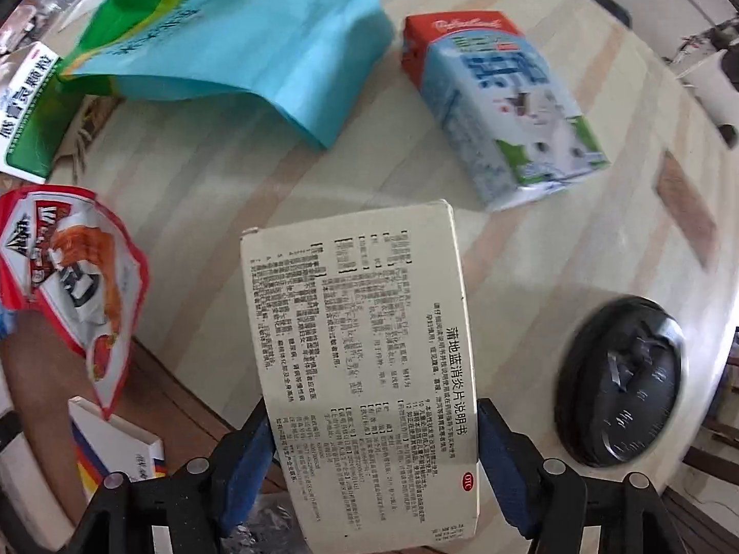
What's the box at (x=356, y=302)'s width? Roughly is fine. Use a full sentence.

Measured across, the box at (x=356, y=302) comes to 62 millimeters.

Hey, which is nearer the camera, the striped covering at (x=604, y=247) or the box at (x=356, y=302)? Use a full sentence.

Comparing how far the striped covering at (x=604, y=247) and the box at (x=356, y=302) are from the camera, the nearer is the box.

